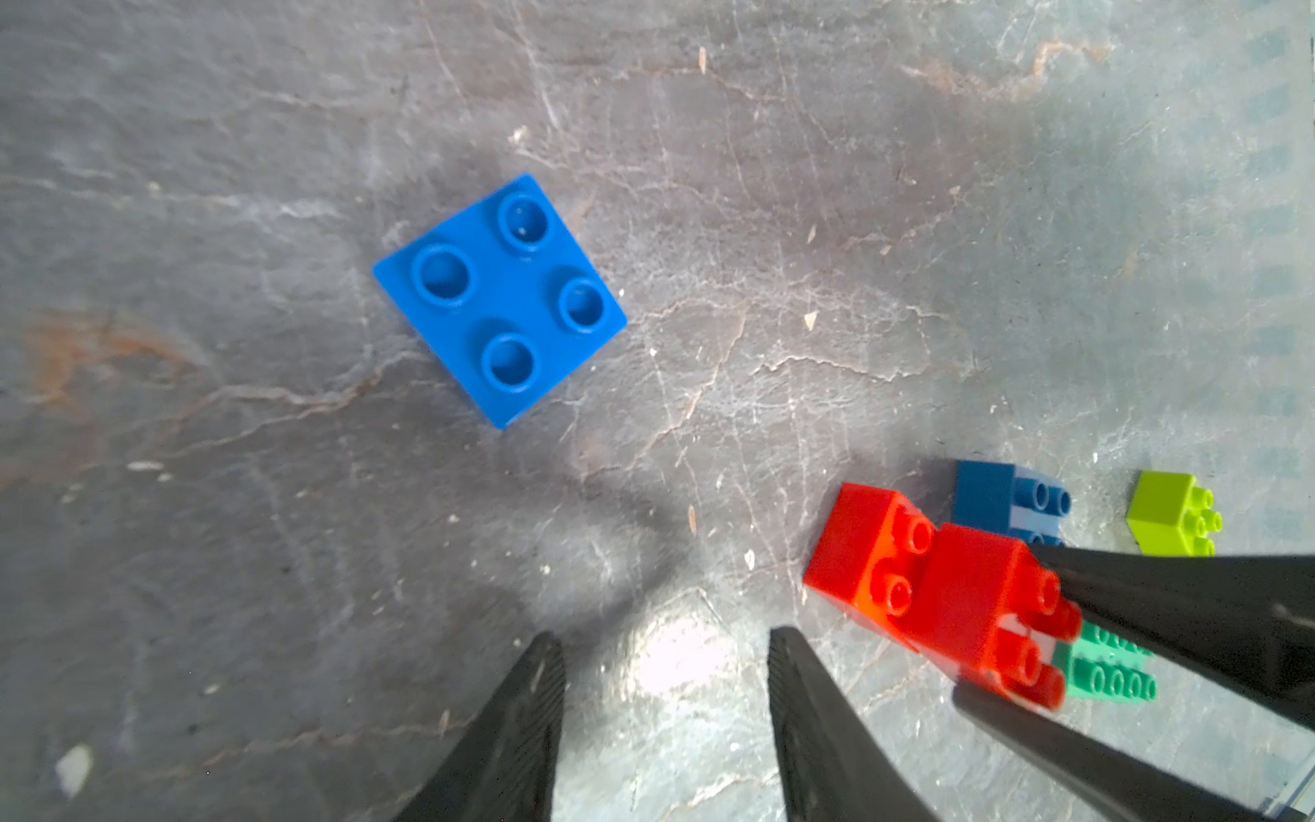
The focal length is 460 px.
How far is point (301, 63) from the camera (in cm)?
8.4
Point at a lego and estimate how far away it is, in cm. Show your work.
Pixel: (495, 283)
Opposite edges: (433, 350), (579, 246)
Size in the image = √((579 − 433)² + (350 − 246)²) = 179 px
Physical size ≈ 3.1 cm
Distance = focal length × physical size / size in the image = 460 × 3.1 / 179 = 8.0 cm
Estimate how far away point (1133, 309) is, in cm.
24.3
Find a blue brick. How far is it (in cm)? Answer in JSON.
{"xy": [1011, 501], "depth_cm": 15.3}
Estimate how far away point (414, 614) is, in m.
0.089
